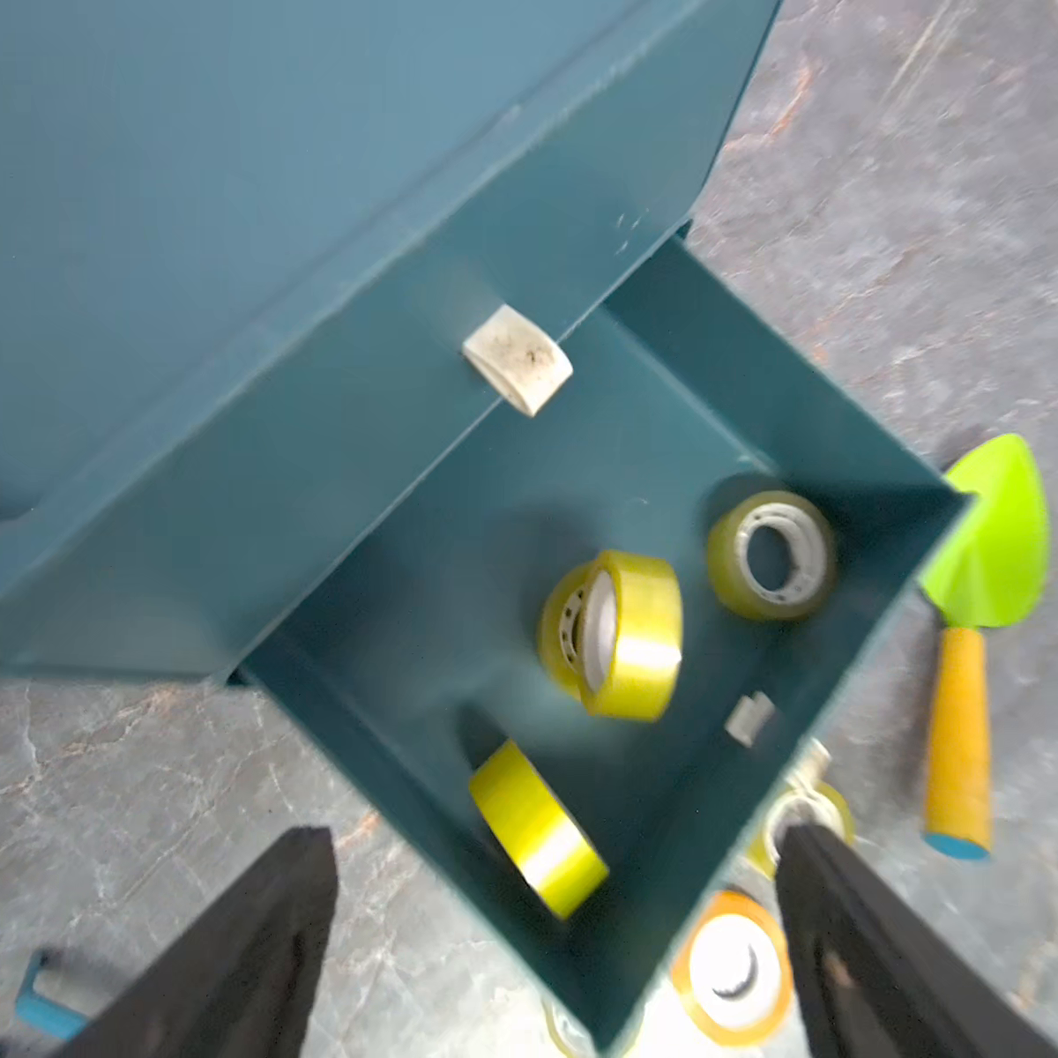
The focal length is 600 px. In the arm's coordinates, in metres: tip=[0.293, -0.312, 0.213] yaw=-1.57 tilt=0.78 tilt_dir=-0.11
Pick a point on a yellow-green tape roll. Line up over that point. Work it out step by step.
Yellow-green tape roll: at (530, 821)
Going straight down, the gripper lands at: (519, 802)
Error right in the image ≈ 0.003 m
Error up in the image ≈ -0.005 m
Image right, in the arm's axes = (cos(yaw), sin(yaw)) = (cos(-1.57), sin(-1.57)) = (0.001, -1.000)
Image up, in the arm's axes = (-sin(yaw), cos(yaw)) = (1.000, 0.001)
Move = error right · image right + error up · image up = 0.003 · (0.001, -1.000) + (-0.005) · (1.000, 0.001) = (-0.005, -0.003) m
Goal = tip + move = (0.293, -0.312) + (-0.005, -0.003) = (0.288, -0.315) m
Length of the move = √((-0.005)² + (-0.003)²) = 0.006 m
Lined up before the move (within 0.02 m)? 0.006 < 0.02, so yes
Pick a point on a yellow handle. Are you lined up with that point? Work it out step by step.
Yellow handle: at (958, 751)
Going straight down, the gripper lands at: (519, 802)
Error right in the image ≈ 0.206 m
Error up in the image ≈ 0.006 m
Image right, in the arm's axes = (cos(yaw), sin(yaw)) = (cos(-1.57), sin(-1.57)) = (0.001, -1.000)
Image up, in the arm's axes = (-sin(yaw), cos(yaw)) = (1.000, 0.001)
Move = error right · image right + error up · image up = 0.206 · (0.001, -1.000) + 0.006 · (1.000, 0.001) = (0.006, -0.206) m
Goal = tip + move = (0.293, -0.312) + (0.006, -0.206) = (0.299, -0.518) m
Length of the move = √(0.006² + (-0.206)²) = 0.206 m
Lined up (within 0.02 m)? 0.206 ≥ 0.02, so no
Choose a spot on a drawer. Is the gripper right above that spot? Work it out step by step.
Drawer: at (694, 413)
Going straight down, the gripper lands at: (519, 802)
Error right in the image ≈ 0.074 m
Error up in the image ≈ 0.133 m
Image right, in the arm's axes = (cos(yaw), sin(yaw)) = (cos(-1.57), sin(-1.57)) = (0.001, -1.000)
Image up, in the arm's axes = (-sin(yaw), cos(yaw)) = (1.000, 0.001)
Move = error right · image right + error up · image up = 0.074 · (0.001, -1.000) + 0.133 · (1.000, 0.001) = (0.133, -0.074) m
Goal = tip + move = (0.293, -0.312) + (0.133, -0.074) = (0.426, -0.386) m
Length of the move = √(0.133² + (-0.074)²) = 0.152 m
Lined up (within 0.02 m)? 0.152 ≥ 0.02, so no
